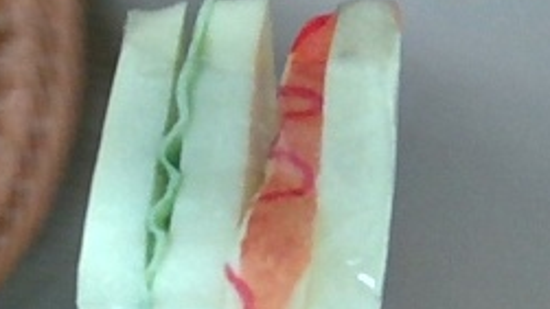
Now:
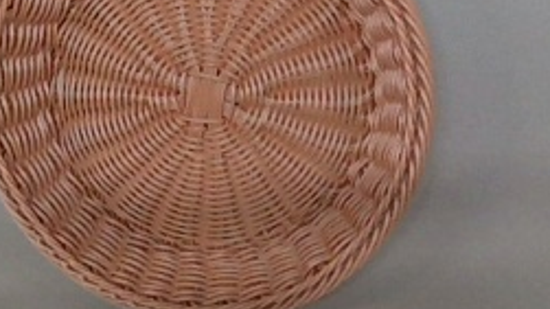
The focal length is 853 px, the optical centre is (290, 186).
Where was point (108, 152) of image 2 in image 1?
out of view
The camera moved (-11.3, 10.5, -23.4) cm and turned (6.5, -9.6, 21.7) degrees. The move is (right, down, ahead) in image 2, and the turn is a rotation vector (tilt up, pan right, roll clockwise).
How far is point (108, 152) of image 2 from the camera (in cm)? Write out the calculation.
Same point in image 1: out of view, so can't triangulate
Depth by eye: about 58.9 cm
